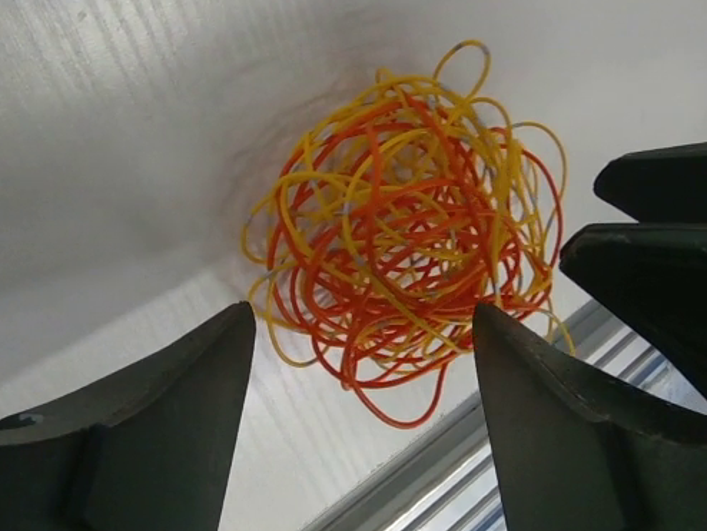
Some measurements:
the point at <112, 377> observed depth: 97 mm
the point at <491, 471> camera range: 305 mm
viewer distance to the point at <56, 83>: 126 mm
